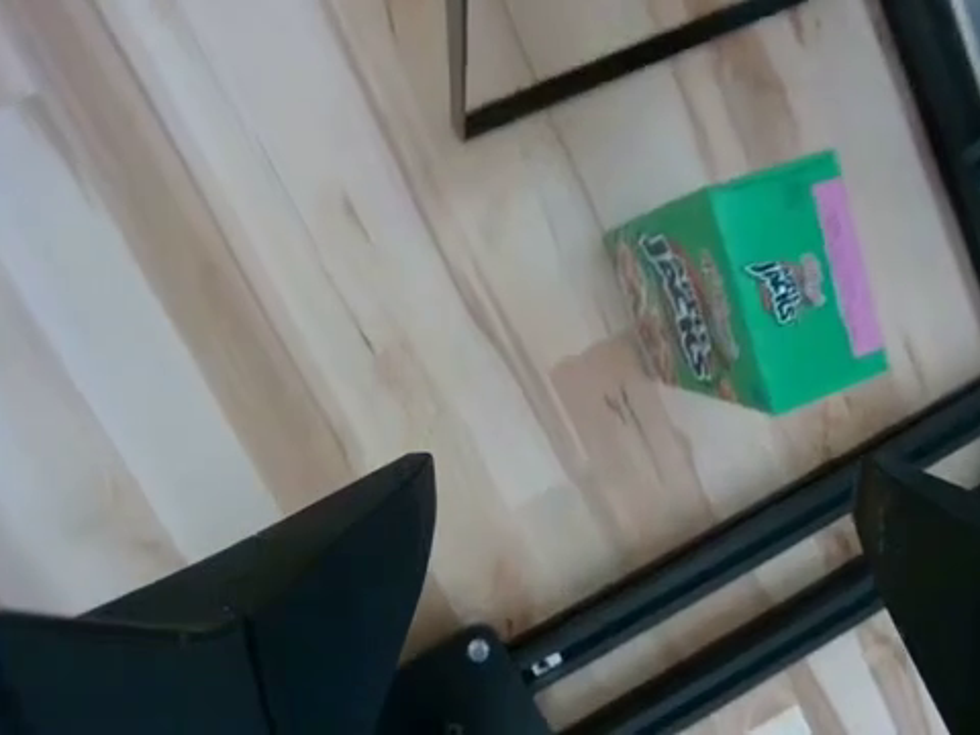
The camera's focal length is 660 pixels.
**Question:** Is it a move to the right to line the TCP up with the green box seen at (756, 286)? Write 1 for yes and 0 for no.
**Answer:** 1

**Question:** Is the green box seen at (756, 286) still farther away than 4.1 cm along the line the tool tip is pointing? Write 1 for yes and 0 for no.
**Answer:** 1

